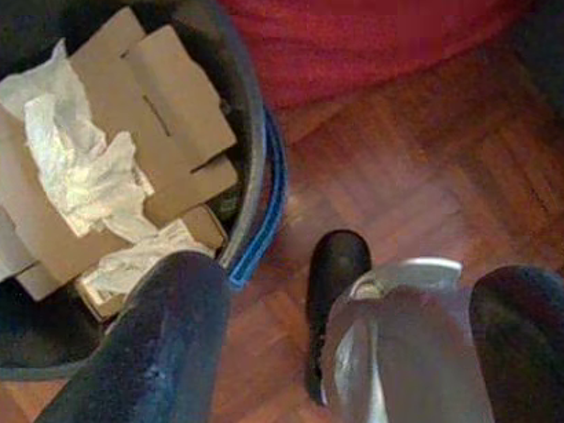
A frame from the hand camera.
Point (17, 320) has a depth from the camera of 43.2cm.
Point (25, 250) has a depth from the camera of 47.3cm.
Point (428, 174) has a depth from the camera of 64.9cm.
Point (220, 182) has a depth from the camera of 45.6cm.
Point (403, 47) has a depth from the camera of 55.1cm.
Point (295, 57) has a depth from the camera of 50.2cm.
